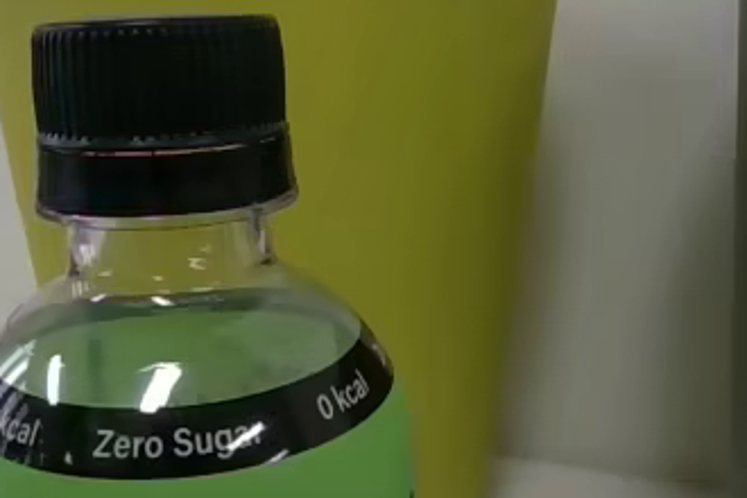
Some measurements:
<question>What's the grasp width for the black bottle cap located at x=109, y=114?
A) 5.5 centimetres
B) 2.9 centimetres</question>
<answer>B</answer>
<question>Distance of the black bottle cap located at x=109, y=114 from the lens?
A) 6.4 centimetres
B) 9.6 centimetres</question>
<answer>B</answer>
